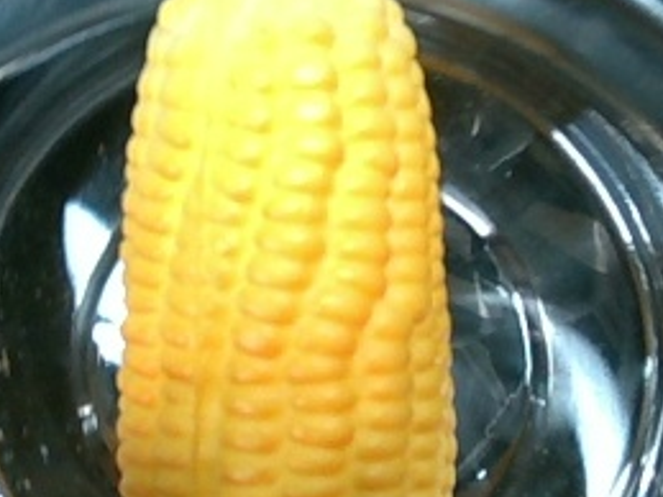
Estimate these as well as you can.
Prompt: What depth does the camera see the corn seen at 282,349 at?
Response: About 13.2cm

